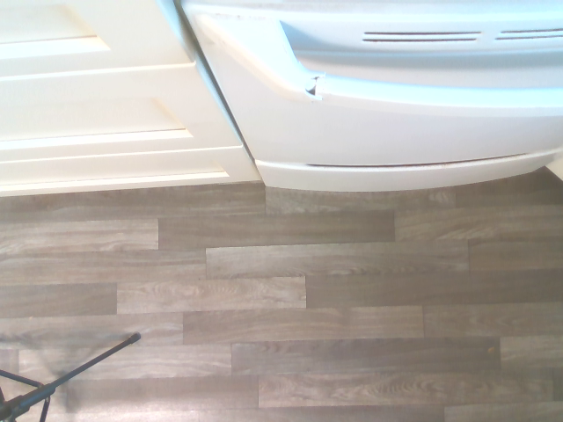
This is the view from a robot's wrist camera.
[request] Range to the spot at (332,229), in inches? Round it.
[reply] 46 in
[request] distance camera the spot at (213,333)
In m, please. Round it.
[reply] 1.16 m
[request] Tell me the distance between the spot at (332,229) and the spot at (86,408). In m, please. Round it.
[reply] 0.66 m
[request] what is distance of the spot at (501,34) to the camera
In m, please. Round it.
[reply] 0.38 m
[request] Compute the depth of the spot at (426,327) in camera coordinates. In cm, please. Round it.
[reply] 115 cm
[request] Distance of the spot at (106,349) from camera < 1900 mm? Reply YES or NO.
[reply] YES
